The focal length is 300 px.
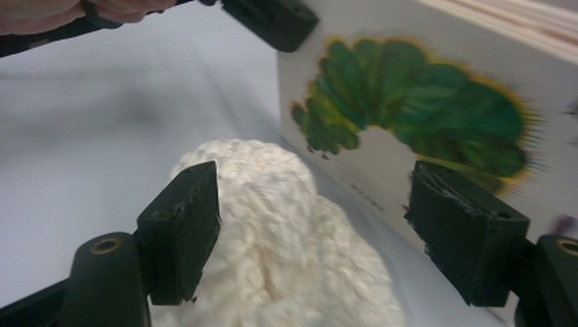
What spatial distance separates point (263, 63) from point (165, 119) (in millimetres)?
104

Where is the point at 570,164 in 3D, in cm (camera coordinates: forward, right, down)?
(8.8, 8.4, 0.0)

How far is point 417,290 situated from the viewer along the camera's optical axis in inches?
6.42

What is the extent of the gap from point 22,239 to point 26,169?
6.0 centimetres

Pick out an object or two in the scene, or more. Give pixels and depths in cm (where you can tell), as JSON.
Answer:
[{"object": "book cover", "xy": [421, 116], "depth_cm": 11.9}, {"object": "cloth", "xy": [286, 225]}]

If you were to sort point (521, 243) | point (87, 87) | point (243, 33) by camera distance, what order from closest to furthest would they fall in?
point (521, 243), point (87, 87), point (243, 33)

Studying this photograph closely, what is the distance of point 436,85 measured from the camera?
106 mm

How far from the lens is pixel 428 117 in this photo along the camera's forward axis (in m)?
0.117

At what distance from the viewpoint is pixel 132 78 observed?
27.7cm

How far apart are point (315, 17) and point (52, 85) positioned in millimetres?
274

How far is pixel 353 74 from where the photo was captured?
0.134 m

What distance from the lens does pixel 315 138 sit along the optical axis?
19.1 cm

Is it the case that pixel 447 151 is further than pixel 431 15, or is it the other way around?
pixel 447 151

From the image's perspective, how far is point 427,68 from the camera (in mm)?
106

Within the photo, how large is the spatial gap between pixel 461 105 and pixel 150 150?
0.208 meters

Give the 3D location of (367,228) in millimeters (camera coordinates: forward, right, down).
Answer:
(185, 49, 41)

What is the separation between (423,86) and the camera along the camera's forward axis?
111 mm

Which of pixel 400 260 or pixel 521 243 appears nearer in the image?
pixel 521 243
